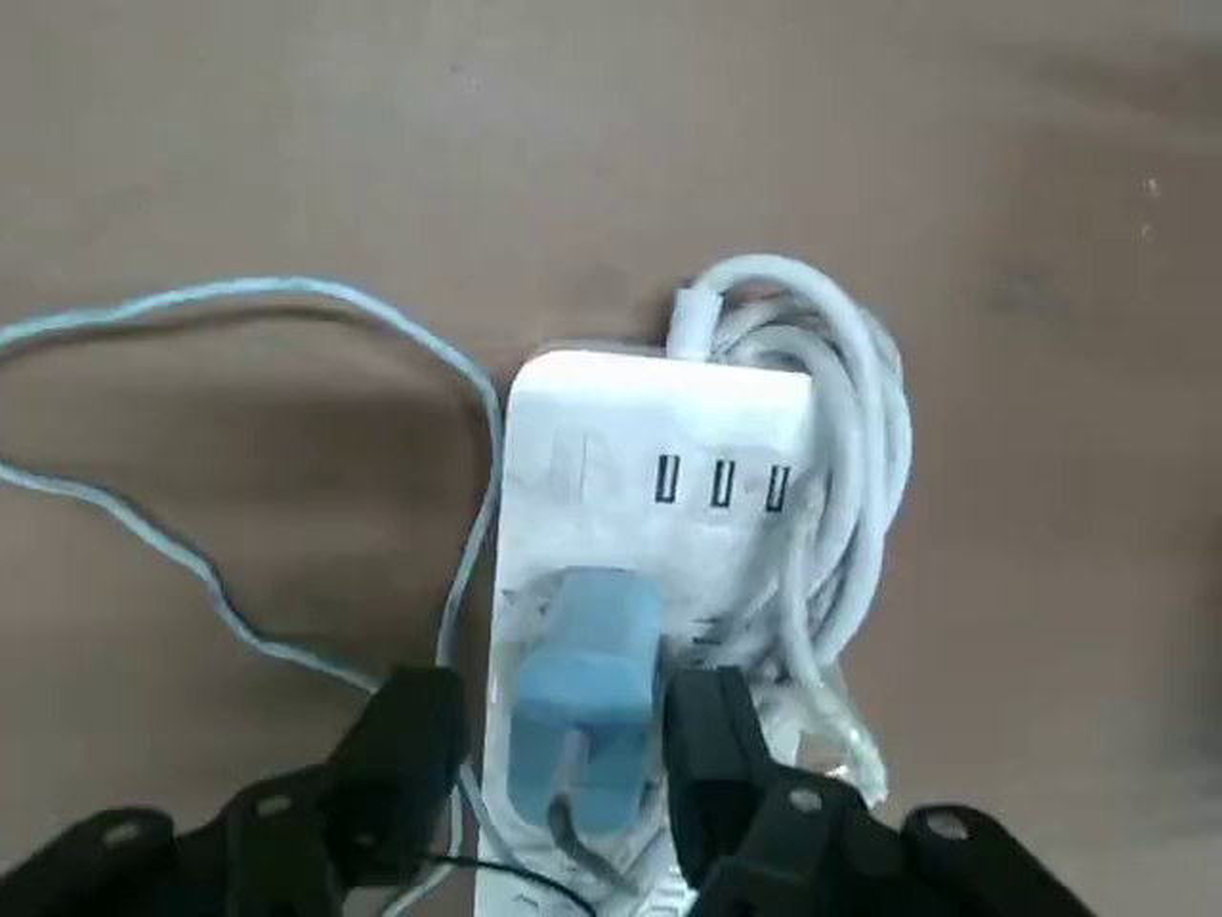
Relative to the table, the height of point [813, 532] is 0.056 m.
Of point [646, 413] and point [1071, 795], point [1071, 795] is lower.
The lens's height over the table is 0.199 m.
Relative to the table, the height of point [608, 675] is 0.081 m.
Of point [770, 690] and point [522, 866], point [770, 690] is higher.
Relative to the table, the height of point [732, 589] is 0.040 m.
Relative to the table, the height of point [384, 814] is 0.108 m.
